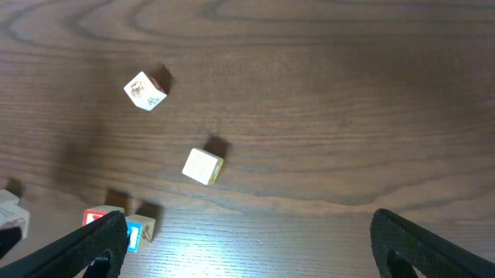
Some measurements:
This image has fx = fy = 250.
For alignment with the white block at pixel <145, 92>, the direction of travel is left.
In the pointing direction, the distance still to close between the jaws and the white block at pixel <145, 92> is 8.1 in.
